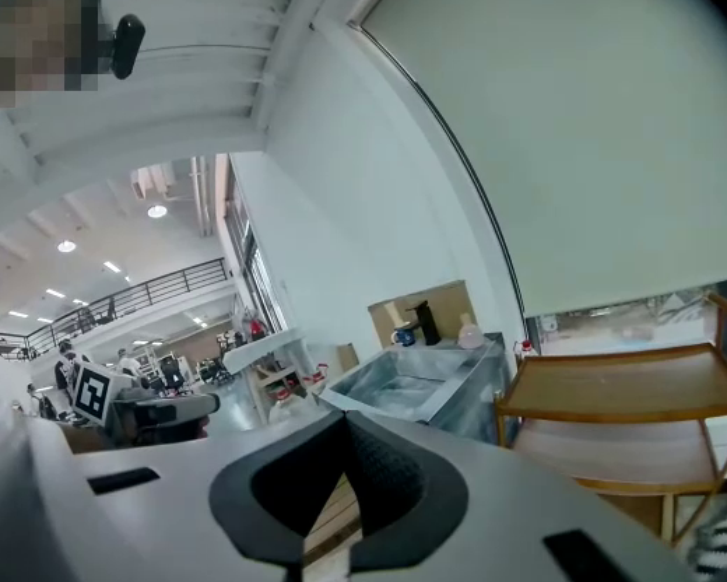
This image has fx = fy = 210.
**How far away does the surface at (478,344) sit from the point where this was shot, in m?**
about 0.61 meters

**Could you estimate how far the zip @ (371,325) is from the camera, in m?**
not in the image

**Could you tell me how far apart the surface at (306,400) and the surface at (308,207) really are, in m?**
about 1.31 meters

